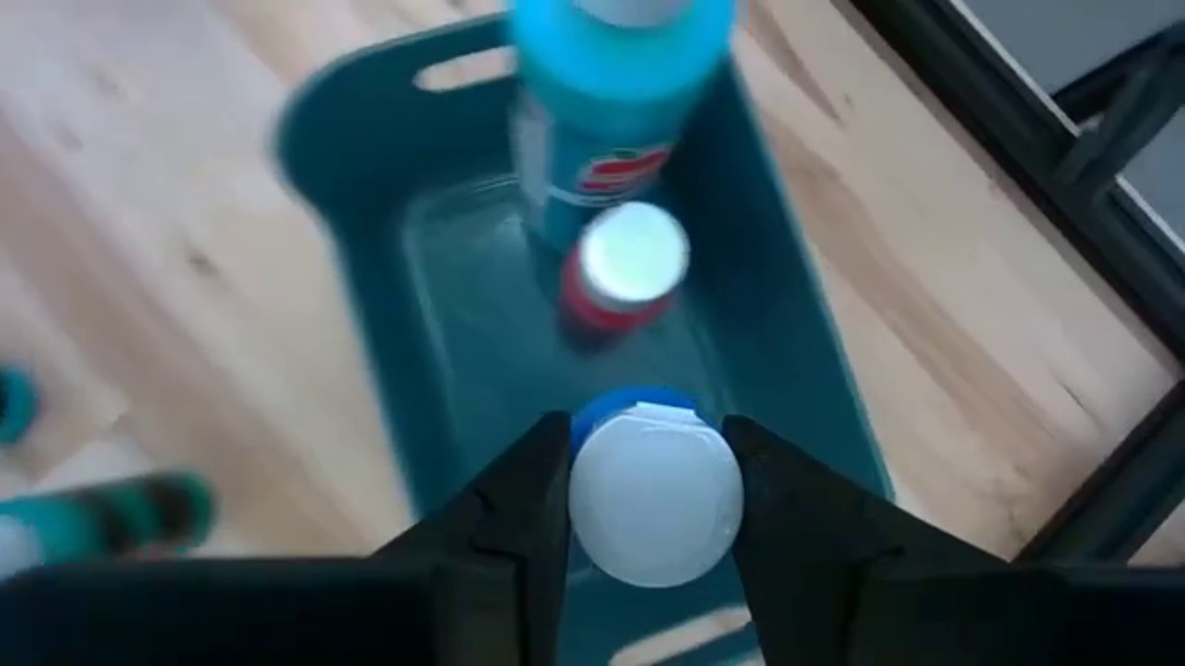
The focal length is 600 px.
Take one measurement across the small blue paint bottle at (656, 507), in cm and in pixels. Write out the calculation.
True size ≈ 3.2 cm
Endpoints: (656, 387), (656, 587)
Size in pixels = 587 − 387 = 200 px
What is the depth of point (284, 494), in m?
0.24
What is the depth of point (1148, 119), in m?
0.24
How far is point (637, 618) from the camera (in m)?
0.24
